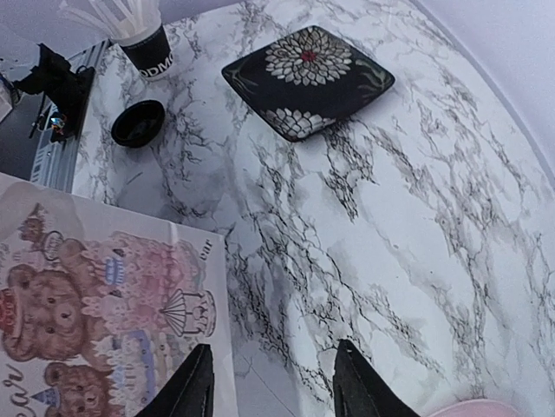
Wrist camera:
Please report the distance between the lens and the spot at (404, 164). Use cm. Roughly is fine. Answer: 34 cm
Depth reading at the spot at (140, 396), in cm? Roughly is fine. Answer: 15 cm
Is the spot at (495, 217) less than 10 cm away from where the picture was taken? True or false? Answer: False
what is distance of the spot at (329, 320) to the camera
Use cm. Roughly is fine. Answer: 28 cm
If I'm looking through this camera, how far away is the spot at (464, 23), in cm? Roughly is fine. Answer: 41 cm
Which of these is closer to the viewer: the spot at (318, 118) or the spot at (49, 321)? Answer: The spot at (49, 321)
